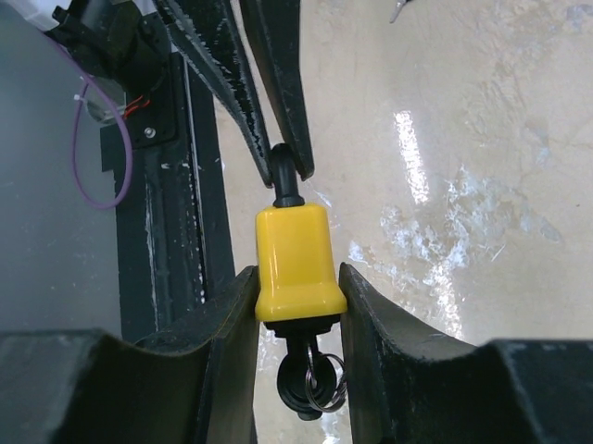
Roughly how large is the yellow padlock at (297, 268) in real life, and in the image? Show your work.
True size: about 3.4 cm
Opposite edges: (291, 207), (302, 318)
Size in the image = sqrt((302 - 291)^2 + (318 - 207)^2) = 112 px
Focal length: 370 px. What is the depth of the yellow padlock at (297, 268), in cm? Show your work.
Depth = focal length * true size / size in the image = 370 * 3.4 / 112 = 11.2 cm
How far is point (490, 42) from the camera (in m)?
0.398
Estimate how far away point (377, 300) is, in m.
0.101
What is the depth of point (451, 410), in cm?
4.5
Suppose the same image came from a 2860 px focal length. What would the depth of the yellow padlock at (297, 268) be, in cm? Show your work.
Depth = focal length * true size / size in the image = 2860 * 3.4 / 112 = 86.8 cm
